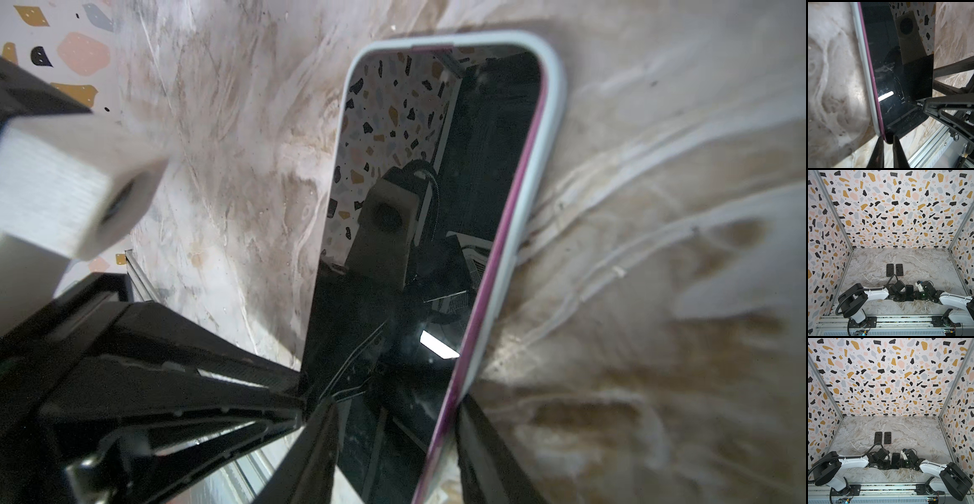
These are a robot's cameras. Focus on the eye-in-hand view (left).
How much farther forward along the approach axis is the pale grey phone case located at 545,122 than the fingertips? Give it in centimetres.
The pale grey phone case located at 545,122 is 1.4 centimetres ahead.
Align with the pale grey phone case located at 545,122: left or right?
right
